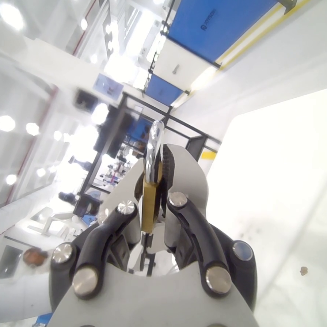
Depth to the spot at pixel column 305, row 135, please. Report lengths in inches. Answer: 14.7 in
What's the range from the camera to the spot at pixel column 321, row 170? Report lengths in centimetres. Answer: 31.1 cm
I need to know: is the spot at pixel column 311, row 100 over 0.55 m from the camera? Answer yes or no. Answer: No
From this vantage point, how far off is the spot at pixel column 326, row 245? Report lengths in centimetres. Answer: 25.8 cm
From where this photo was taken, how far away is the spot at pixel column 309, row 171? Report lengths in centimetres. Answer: 33.3 cm
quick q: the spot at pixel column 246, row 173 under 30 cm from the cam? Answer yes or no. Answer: No
